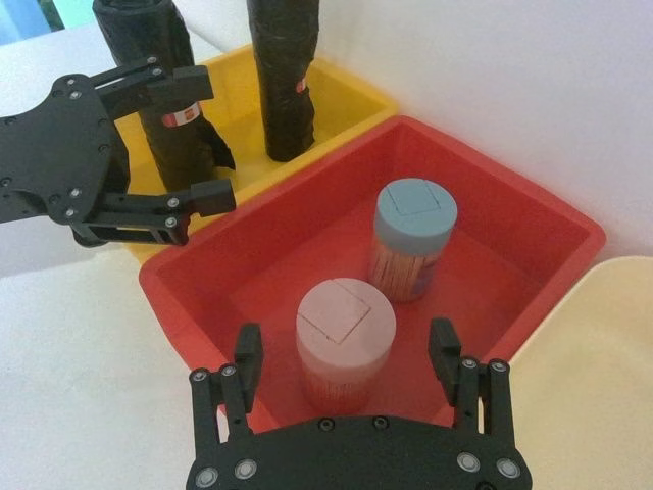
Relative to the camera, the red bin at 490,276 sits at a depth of 302mm.
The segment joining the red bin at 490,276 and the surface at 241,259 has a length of 184mm.
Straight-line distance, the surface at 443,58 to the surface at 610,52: 110mm.
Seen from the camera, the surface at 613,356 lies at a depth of 265mm.
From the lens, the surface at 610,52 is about 225mm away.
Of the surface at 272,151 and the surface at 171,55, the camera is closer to the surface at 171,55.
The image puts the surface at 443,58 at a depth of 301mm.
